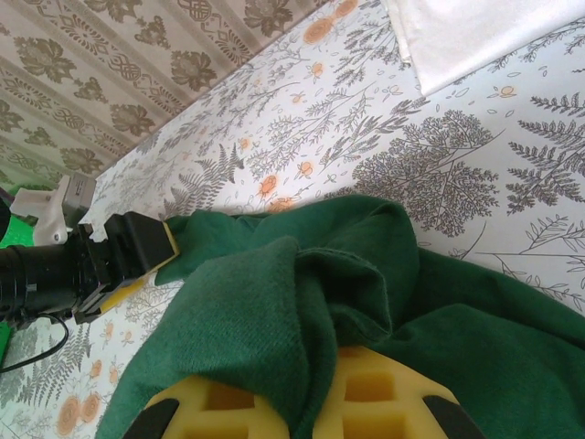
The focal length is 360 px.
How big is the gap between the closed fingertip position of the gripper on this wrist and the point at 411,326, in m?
0.109

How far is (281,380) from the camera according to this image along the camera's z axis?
6.7 centimetres

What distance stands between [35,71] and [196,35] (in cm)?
23.4

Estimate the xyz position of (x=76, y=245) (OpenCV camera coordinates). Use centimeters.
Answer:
(-18.7, 2.2, 30.2)

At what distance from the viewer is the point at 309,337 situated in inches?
2.82

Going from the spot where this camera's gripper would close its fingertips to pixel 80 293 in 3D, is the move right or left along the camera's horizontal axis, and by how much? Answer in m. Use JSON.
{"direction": "left", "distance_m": 0.179}

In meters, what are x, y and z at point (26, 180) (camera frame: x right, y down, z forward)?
(-0.504, -0.072, 0.660)

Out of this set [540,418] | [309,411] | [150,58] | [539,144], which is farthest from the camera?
[150,58]

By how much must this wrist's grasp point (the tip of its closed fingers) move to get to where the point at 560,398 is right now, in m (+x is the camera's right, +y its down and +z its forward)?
(0.114, 0.042, 0.061)

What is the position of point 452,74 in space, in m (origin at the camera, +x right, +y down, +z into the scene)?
(0.124, -0.115, 0.281)

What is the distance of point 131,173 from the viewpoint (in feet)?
1.818

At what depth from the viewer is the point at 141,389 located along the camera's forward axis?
3.20 inches

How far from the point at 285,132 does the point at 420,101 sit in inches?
5.62

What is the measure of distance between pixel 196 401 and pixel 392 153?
0.269m

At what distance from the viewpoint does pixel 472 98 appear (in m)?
0.276

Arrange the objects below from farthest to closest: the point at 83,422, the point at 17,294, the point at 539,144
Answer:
the point at 83,422, the point at 17,294, the point at 539,144

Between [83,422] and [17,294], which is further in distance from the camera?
[83,422]

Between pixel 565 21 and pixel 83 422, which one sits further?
pixel 83 422

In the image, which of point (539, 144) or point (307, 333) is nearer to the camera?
point (307, 333)

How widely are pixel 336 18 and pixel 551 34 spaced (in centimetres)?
23.3

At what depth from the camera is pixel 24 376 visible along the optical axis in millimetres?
484

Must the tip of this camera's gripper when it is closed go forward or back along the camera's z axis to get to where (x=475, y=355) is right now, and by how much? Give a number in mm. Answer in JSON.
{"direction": "forward", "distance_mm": 72}

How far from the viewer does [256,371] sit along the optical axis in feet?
0.218

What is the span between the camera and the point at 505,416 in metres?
0.152

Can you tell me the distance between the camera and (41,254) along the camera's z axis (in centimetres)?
28.2

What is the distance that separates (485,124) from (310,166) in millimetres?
152
